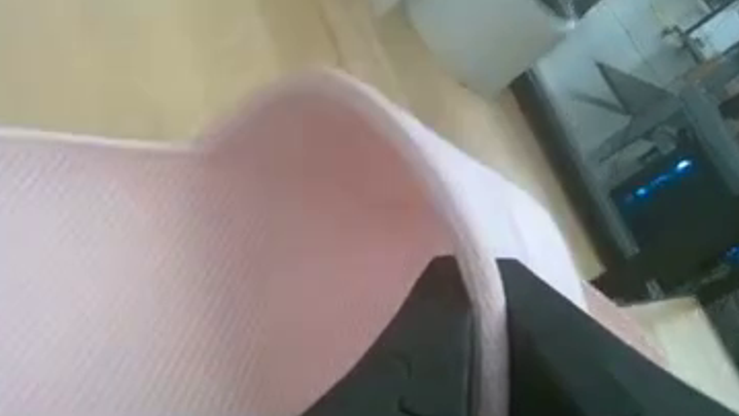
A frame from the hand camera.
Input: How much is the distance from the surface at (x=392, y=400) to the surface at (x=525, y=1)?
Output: The Euclidean distance from the surface at (x=392, y=400) to the surface at (x=525, y=1) measures 15.4 inches.
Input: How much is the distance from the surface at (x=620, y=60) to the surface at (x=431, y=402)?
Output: The Euclidean distance from the surface at (x=620, y=60) to the surface at (x=431, y=402) measures 154.9 inches.
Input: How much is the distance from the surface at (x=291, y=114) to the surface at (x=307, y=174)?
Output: The Euclidean distance from the surface at (x=291, y=114) to the surface at (x=307, y=174) measures 0.5 inches.
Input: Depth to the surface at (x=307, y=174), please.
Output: The surface at (x=307, y=174) lies at roughly 5.3 inches from the camera.
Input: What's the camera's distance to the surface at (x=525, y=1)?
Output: The distance between the camera and the surface at (x=525, y=1) comes out to 16.3 inches.
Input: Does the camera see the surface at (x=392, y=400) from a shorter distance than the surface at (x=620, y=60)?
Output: Yes
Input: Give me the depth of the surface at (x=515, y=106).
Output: From the viewpoint of this photo, the surface at (x=515, y=106) is 19.4 inches away.
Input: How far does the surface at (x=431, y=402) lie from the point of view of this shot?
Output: The surface at (x=431, y=402) appears at a camera distance of 2.5 inches.
